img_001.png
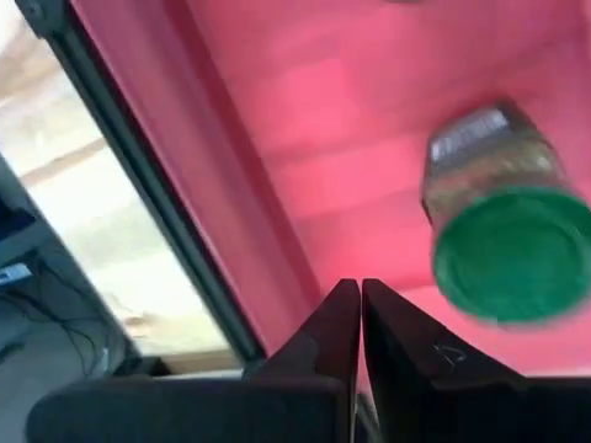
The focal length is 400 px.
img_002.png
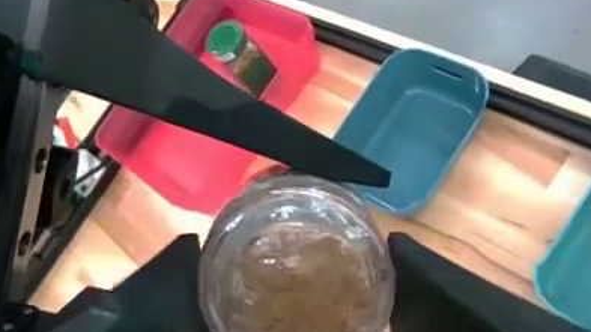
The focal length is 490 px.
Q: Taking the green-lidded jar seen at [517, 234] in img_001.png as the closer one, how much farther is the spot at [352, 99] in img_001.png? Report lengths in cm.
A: 10 cm
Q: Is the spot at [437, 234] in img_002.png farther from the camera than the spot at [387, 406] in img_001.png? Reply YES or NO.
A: YES
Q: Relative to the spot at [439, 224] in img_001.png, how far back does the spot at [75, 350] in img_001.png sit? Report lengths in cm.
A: 133 cm
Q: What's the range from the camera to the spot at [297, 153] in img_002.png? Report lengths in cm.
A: 10 cm
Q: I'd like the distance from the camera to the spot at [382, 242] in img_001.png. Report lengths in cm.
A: 23 cm
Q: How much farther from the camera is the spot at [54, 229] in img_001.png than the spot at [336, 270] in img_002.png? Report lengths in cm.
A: 23 cm
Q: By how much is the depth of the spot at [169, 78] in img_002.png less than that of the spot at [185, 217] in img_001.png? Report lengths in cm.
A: 16 cm
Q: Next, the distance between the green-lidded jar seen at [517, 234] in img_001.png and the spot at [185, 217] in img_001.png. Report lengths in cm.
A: 19 cm
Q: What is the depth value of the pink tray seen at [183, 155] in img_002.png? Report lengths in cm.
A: 62 cm
